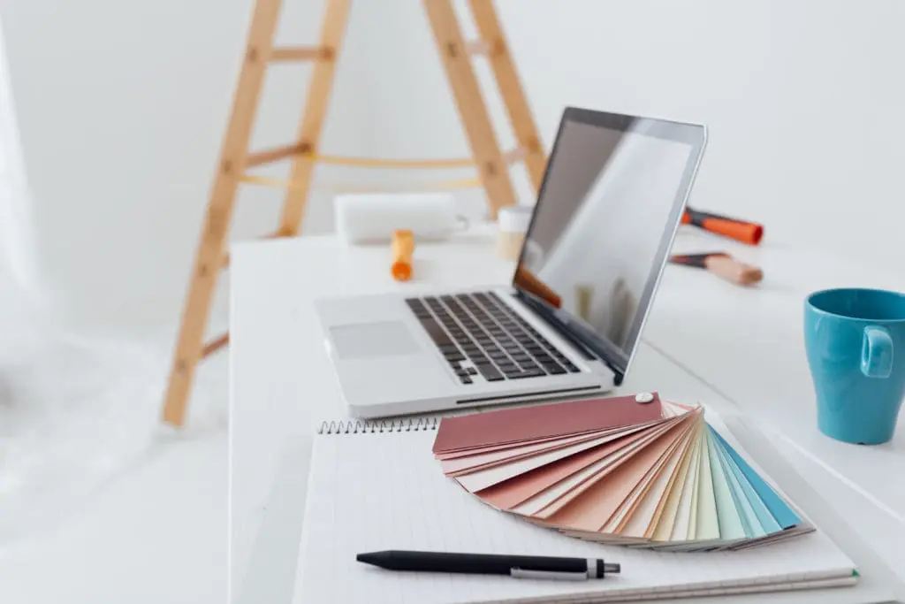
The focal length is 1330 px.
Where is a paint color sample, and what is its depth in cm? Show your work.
Location: (615, 475)
Endpoints: (437, 439), (811, 529)
Apparent size = sqrt((811 - 437)**2 + (529 - 439)**2) = 385 px
True size ~ 24.1 cm
Distance = focal length * true size / apparent size = 1330 * 24.1 / 385 = 83.3 cm
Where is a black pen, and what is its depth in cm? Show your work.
Location: (493, 565)
Endpoints: (355, 558), (618, 570)
Apparent size = sqrt((618 - 355)**2 + (570 - 558)**2) = 263 px
True size ~ 15.2 cm
Distance = focal length * true size / apparent size = 1330 * 15.2 / 263 = 76.9 cm
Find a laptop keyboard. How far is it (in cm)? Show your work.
Location: (487, 339)
Endpoints: (406, 302), (577, 371)
Apparent size = sqrt((577 - 406)**2 + (371 - 302)**2) = 184 px
True size ~ 14.9 cm
Distance = focal length * true size / apparent size = 1330 * 14.9 / 184 = 107.7 cm
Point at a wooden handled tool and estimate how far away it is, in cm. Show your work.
Location: (721, 266)
Endpoints: (672, 256), (763, 277)
Apparent size = sqrt((763 - 672)**2 + (277 - 256)**2) = 93 px
True size ~ 9.0 cm
Distance = focal length * true size / apparent size = 1330 * 9.0 / 93 = 128.7 cm
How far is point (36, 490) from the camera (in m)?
1.707
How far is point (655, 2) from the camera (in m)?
1.858
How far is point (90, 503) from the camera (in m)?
1.674
